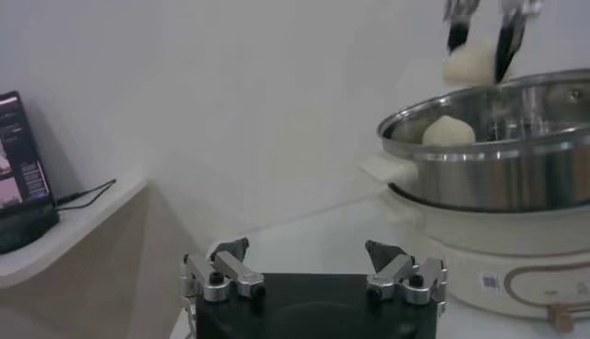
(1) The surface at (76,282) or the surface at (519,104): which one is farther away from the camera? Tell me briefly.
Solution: The surface at (76,282) is further.
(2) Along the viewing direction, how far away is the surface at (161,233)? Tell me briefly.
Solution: I'd say 764 millimeters.
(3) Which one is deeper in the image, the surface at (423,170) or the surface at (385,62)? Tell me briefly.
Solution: The surface at (385,62) is further.
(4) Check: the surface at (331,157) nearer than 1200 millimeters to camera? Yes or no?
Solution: Yes.
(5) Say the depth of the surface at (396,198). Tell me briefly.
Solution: 401 millimeters, roughly.
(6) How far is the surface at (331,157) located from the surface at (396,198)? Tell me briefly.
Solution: That's roughly 309 millimeters.
